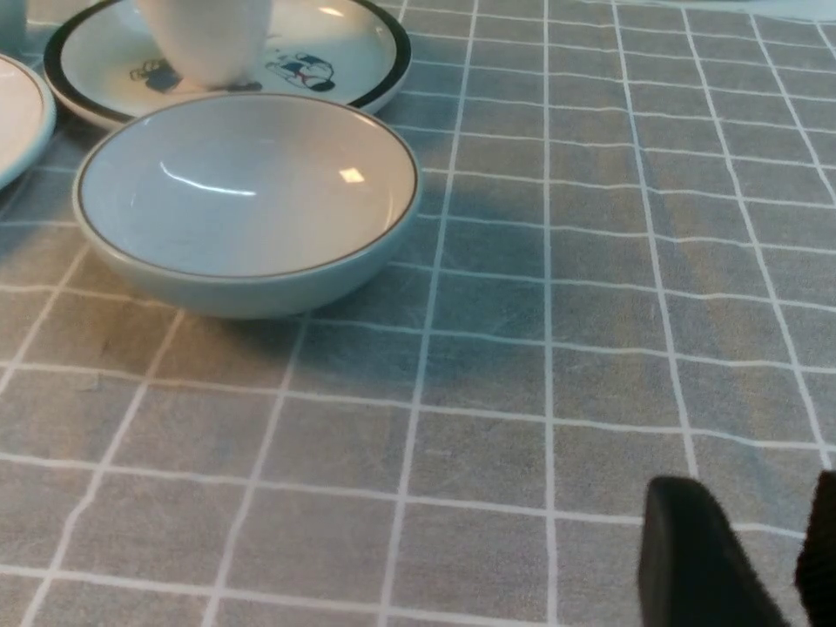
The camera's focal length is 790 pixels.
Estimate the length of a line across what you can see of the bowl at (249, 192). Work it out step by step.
Real span ≈ 12.1 cm
Edges: (74, 205), (417, 205)
Apparent span = 417 - 74 = 343 px
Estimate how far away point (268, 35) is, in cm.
46.2
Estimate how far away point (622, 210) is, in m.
0.38
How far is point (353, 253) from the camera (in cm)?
27.0
